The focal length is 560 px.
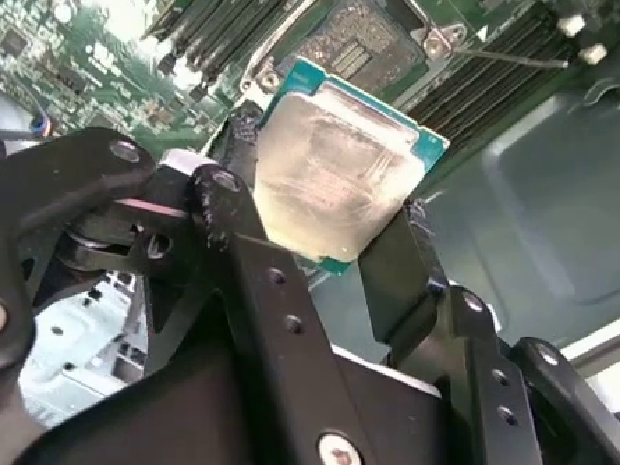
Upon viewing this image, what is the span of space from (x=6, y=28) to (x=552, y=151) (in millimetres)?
282

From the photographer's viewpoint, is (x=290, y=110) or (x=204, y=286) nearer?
(x=204, y=286)

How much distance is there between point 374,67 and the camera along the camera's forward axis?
0.284 meters

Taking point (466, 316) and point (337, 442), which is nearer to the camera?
point (337, 442)

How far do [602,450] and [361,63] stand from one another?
22.7 centimetres

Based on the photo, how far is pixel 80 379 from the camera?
306 millimetres

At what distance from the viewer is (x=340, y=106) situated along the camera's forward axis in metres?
0.135

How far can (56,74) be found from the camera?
0.283m

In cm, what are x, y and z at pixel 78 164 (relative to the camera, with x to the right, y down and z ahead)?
(-3.9, -1.1, 9.1)

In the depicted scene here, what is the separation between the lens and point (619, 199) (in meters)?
0.234

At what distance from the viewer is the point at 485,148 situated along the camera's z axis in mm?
315

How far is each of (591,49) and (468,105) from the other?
62 millimetres

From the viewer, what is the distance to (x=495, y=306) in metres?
0.244

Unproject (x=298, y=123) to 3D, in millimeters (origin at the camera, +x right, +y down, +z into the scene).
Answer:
(-3, -26, 133)

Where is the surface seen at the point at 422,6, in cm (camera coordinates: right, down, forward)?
(5.5, -11.0, 26.8)

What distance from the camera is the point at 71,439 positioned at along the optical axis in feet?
0.187

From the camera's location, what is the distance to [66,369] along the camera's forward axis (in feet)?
0.989

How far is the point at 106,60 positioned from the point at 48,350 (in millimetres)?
156

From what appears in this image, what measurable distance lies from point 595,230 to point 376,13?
0.140 meters

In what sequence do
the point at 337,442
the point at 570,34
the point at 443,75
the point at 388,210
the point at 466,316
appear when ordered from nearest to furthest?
1. the point at 337,442
2. the point at 466,316
3. the point at 388,210
4. the point at 570,34
5. the point at 443,75

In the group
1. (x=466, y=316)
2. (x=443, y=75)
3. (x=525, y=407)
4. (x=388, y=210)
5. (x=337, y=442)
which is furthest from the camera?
(x=443, y=75)

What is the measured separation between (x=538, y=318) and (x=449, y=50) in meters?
0.139

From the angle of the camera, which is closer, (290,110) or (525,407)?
(525,407)
